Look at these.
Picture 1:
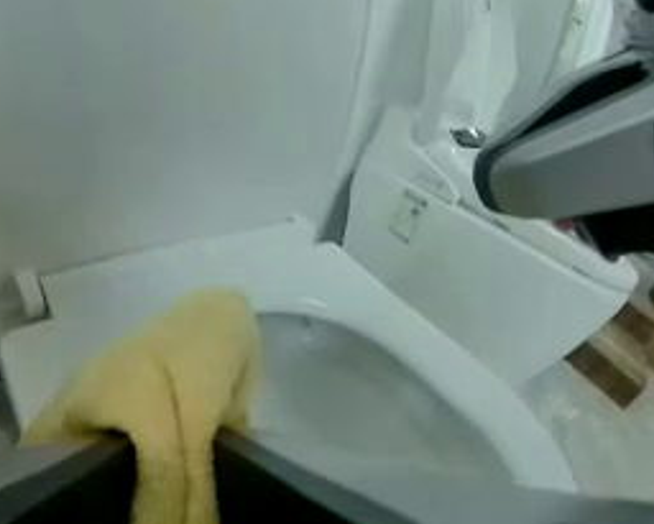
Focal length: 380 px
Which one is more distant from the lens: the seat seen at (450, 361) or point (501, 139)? the seat seen at (450, 361)
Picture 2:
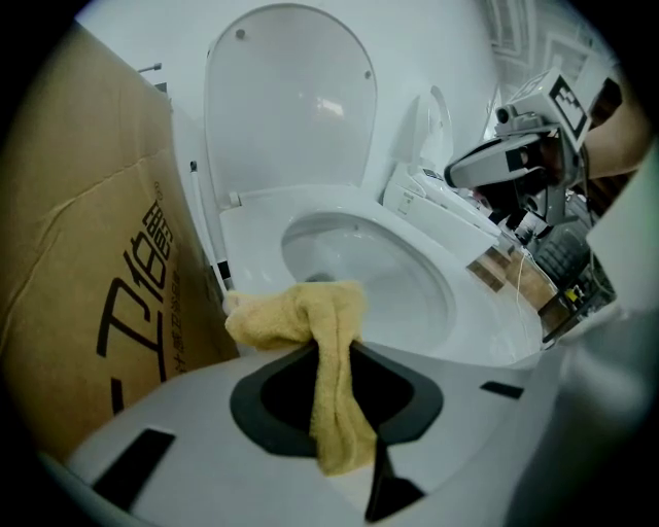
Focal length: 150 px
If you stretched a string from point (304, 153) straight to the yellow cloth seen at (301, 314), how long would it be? about 30.8 cm
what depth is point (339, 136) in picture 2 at about 28.3 cm
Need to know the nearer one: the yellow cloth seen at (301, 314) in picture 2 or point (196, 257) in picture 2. the yellow cloth seen at (301, 314) in picture 2
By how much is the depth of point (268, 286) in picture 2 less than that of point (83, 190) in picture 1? 6.1 cm
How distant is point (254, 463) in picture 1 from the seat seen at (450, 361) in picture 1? about 31.9 cm
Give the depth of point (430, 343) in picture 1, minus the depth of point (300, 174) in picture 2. 8.8 cm
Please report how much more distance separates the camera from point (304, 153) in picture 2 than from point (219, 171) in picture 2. about 6.9 cm
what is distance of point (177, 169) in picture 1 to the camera about 26.9 cm
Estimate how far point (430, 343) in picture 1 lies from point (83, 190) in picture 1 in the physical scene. about 32.9 cm
